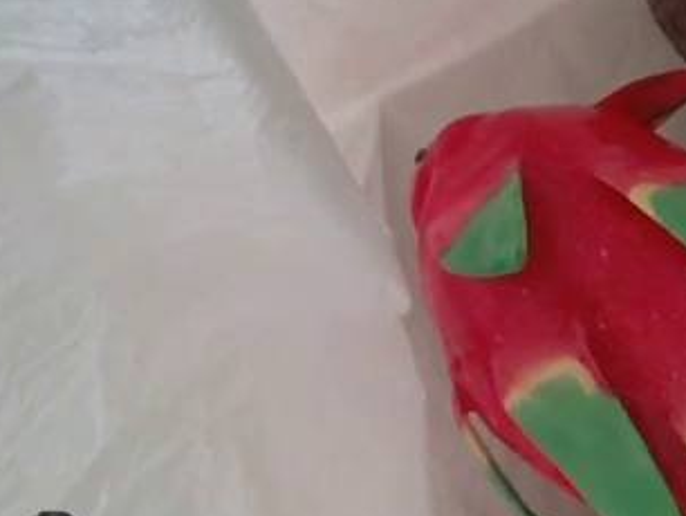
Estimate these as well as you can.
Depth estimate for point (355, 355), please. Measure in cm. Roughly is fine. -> 32 cm.
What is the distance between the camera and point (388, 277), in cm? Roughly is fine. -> 32 cm.
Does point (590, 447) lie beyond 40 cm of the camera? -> No.
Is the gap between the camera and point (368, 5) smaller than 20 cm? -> No.
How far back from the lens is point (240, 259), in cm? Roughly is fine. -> 36 cm.
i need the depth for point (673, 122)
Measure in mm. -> 278 mm.
